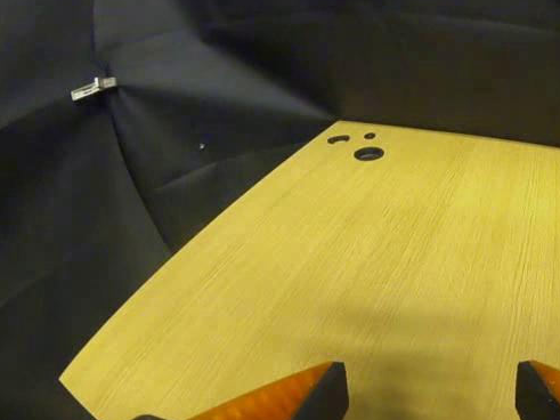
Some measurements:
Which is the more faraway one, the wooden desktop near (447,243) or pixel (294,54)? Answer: pixel (294,54)
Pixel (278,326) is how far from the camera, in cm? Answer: about 37.9 cm
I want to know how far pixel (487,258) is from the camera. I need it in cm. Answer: about 37.6 cm
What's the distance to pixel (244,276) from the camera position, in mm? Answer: about 460 mm
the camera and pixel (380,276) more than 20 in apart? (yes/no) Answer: no
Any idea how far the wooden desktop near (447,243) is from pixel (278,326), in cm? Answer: about 23.3 cm
